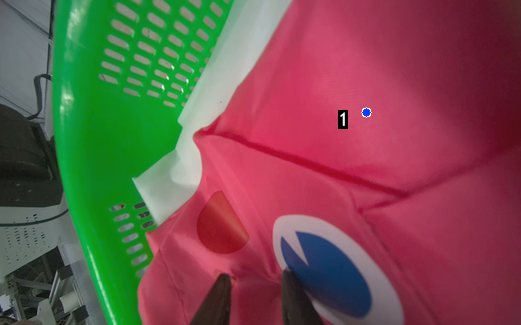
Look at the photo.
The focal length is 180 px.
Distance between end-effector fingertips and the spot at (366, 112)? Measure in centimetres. 8.5cm
